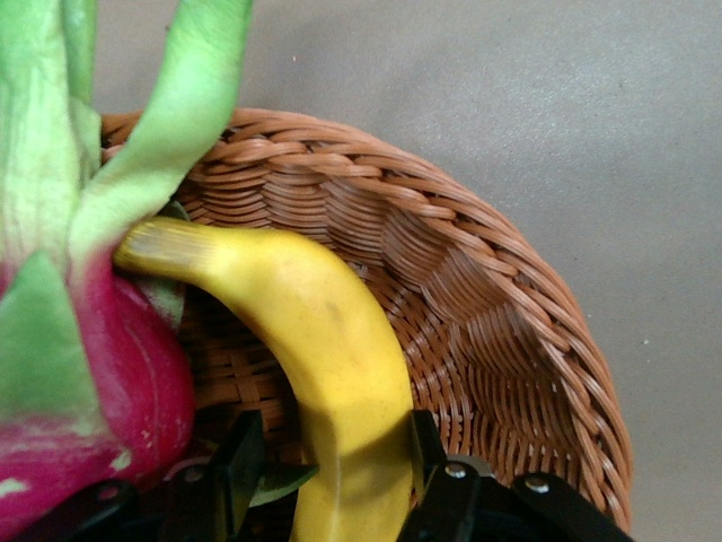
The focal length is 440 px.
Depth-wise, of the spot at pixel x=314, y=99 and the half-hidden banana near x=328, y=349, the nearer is the half-hidden banana near x=328, y=349.
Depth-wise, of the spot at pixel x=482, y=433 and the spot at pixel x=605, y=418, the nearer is the spot at pixel x=605, y=418.
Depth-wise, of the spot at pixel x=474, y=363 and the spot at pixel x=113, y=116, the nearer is the spot at pixel x=113, y=116.
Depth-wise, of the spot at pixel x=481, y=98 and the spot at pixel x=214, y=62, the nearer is the spot at pixel x=214, y=62.
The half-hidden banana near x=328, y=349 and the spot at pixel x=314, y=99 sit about eleven centimetres from each other.
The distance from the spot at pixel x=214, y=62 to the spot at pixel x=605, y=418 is fourteen centimetres.
